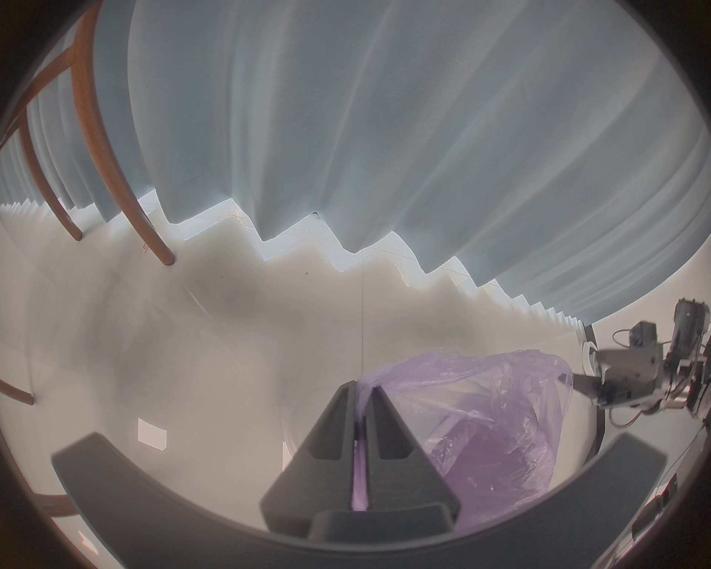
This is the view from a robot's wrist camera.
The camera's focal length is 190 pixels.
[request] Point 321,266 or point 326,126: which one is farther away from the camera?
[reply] point 321,266
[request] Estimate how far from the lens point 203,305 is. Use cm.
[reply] 27.6 centimetres
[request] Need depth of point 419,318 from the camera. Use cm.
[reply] 42.7 centimetres
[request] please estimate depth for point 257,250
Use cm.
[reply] 35.9 centimetres
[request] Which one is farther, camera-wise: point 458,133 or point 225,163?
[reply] point 225,163
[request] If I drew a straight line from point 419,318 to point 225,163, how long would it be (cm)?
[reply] 52.3 centimetres
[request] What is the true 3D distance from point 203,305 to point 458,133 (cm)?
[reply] 50.3 centimetres
